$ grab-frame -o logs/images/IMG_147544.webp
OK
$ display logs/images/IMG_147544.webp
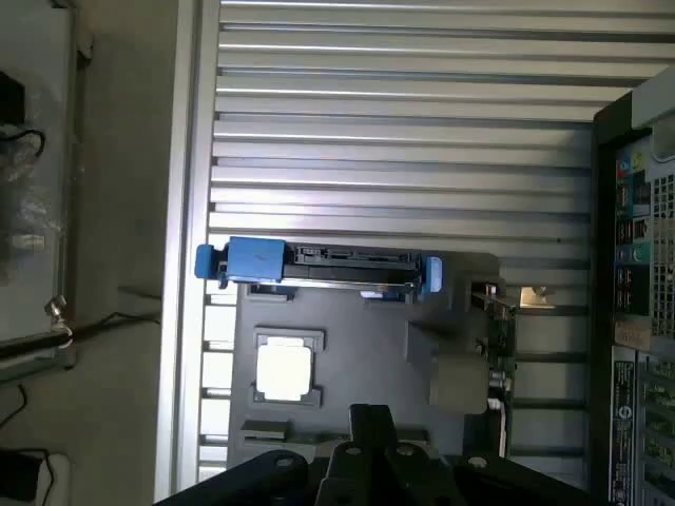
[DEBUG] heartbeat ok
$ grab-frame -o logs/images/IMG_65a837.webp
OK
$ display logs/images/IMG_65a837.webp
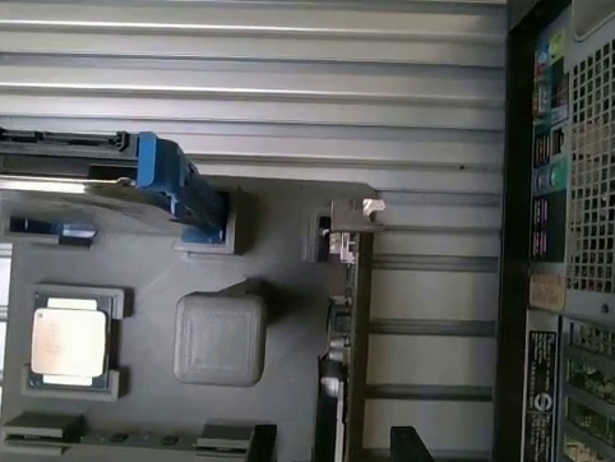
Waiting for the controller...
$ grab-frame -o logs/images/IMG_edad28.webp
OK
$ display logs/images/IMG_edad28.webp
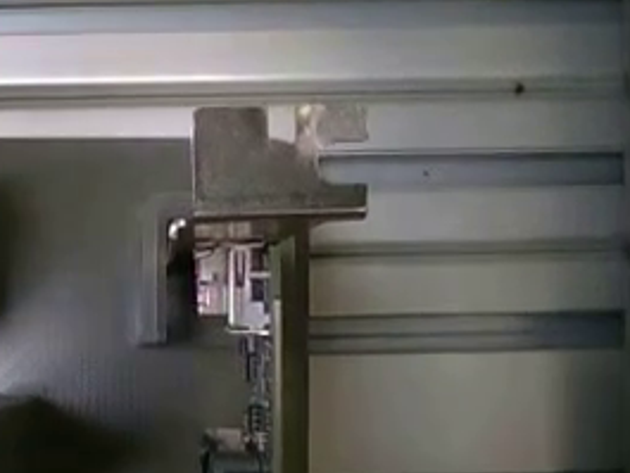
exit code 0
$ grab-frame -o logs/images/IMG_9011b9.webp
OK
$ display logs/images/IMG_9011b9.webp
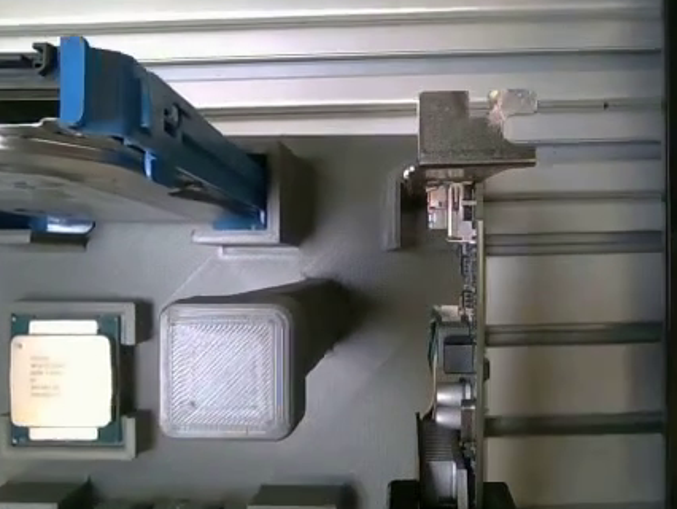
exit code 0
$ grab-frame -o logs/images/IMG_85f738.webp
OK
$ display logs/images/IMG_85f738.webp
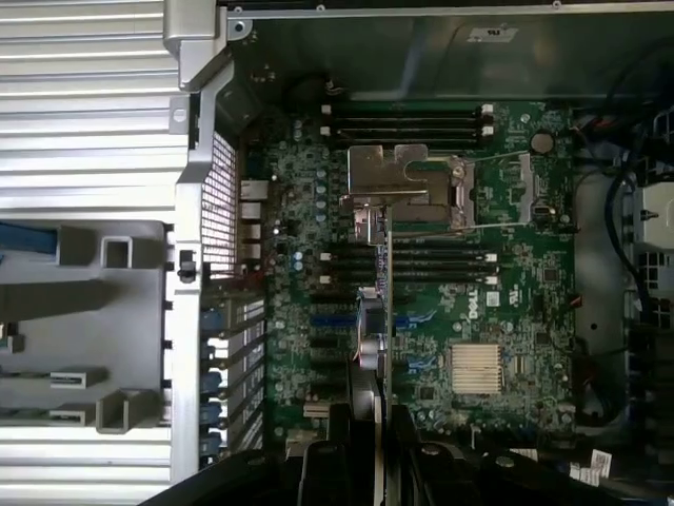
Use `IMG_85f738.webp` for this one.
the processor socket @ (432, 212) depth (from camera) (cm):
38.4
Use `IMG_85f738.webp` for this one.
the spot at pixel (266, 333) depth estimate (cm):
38.9
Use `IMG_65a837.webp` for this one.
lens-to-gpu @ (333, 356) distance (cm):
23.0
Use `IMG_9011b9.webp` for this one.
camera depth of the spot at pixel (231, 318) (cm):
12.9
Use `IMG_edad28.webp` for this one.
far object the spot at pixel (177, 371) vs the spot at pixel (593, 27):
spot at pixel (593, 27)
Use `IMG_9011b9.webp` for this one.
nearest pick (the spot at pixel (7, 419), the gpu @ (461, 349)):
gpu @ (461, 349)
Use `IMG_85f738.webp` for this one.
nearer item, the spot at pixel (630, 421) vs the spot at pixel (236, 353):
spot at pixel (236, 353)
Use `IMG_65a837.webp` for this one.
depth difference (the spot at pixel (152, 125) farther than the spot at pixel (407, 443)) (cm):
18.9
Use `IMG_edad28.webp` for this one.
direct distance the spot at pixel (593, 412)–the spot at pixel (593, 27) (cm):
9.5
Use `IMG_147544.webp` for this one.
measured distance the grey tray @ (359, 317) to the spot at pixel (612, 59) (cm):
31.3
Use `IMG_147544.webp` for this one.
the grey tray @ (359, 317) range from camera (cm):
34.7
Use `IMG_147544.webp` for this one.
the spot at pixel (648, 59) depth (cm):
35.5
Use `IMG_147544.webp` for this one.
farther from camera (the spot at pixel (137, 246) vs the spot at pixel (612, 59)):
spot at pixel (137, 246)
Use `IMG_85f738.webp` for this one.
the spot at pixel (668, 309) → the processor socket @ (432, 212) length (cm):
20.9
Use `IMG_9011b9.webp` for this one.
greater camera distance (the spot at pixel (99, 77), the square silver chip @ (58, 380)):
square silver chip @ (58, 380)
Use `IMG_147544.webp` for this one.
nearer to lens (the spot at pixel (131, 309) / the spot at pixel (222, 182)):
spot at pixel (222, 182)
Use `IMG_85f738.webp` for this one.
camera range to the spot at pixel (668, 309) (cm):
34.0
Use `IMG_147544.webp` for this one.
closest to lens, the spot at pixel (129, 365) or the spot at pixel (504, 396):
spot at pixel (504, 396)
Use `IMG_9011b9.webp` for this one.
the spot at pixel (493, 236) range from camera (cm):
26.7
